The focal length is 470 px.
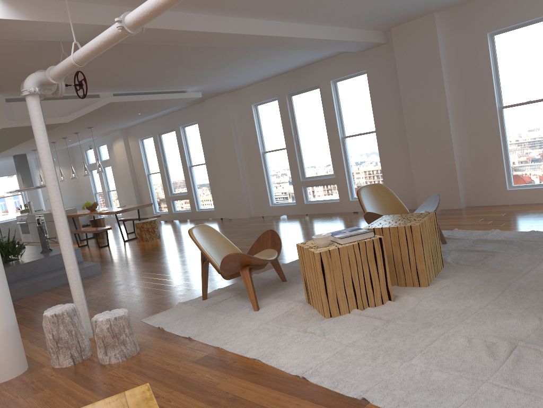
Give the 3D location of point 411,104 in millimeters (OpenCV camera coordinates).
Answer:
(2115, -1491, 7090)

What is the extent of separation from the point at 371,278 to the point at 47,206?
14.6m

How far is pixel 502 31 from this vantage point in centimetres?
623

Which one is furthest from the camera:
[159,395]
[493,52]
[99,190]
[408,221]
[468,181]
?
[99,190]

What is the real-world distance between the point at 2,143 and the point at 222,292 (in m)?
5.46

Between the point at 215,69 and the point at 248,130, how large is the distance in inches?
107

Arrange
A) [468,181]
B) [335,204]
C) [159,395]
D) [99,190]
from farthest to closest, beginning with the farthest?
1. [99,190]
2. [335,204]
3. [468,181]
4. [159,395]

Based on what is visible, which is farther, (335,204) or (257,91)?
(257,91)

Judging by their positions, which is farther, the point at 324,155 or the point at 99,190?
the point at 99,190

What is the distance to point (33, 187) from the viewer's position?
13.1 metres

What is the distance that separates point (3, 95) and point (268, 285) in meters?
4.60

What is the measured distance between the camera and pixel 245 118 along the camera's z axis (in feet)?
32.4

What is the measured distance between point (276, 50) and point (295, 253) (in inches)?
115

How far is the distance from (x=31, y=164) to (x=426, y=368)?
1598 centimetres

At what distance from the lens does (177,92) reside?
333 inches

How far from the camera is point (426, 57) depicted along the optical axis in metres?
6.79

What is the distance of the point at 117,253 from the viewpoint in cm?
867

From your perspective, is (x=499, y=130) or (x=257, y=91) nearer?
(x=499, y=130)

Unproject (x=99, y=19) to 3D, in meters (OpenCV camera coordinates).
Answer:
(-1.47, -1.57, 4.02)

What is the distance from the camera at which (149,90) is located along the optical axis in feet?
26.1

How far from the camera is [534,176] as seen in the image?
629 centimetres

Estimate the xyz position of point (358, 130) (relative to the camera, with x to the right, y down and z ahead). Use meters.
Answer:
(1.51, -1.27, 8.12)

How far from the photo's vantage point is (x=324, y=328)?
10.9 feet
